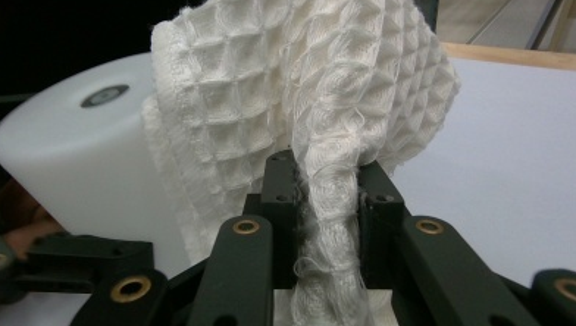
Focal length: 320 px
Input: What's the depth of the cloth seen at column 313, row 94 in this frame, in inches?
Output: 3.5 in
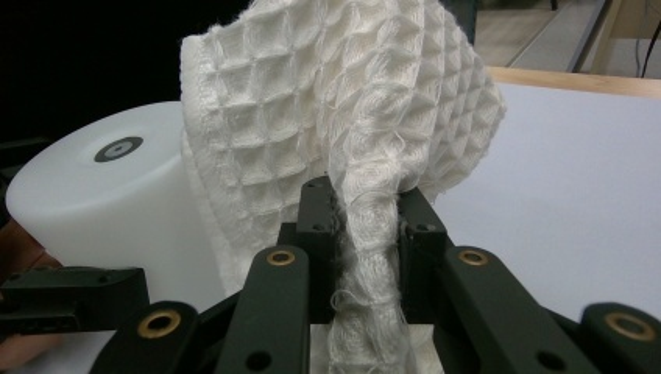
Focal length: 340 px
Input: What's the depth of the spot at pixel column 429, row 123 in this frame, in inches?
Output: 3.7 in
